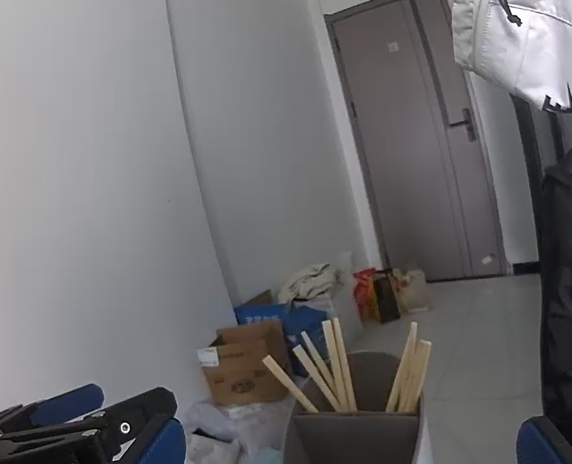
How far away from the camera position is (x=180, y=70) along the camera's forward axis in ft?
5.052

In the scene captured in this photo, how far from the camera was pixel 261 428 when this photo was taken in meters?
1.088

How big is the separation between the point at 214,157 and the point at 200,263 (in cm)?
46.9

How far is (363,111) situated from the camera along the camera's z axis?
263.2cm

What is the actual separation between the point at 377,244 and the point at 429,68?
1.263 metres

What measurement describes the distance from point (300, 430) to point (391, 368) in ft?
0.294

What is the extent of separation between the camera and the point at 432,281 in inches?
101.42

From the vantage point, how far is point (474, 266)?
2.394 m

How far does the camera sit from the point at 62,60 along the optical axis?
1.068 meters

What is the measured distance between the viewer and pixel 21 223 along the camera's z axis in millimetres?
929

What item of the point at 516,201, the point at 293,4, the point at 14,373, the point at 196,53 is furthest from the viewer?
the point at 293,4

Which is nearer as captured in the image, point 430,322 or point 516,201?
point 430,322

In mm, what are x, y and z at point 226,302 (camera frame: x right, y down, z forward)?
(-234, 270, 1526)

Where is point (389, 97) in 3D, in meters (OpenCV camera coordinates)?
(0.652, -0.921, 2.510)

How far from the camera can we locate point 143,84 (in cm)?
135.0

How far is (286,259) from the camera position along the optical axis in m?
1.952

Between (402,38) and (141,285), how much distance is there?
2214 mm

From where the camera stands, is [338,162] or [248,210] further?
[338,162]

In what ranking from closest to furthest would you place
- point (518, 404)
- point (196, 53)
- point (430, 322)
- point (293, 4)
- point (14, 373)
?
1. point (14, 373)
2. point (518, 404)
3. point (196, 53)
4. point (430, 322)
5. point (293, 4)

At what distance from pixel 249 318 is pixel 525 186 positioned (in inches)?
71.14

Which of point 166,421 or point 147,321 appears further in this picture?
point 147,321

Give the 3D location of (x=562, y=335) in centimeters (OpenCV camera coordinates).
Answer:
(33.7, 11.7, 39.1)

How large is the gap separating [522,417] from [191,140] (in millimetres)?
1530
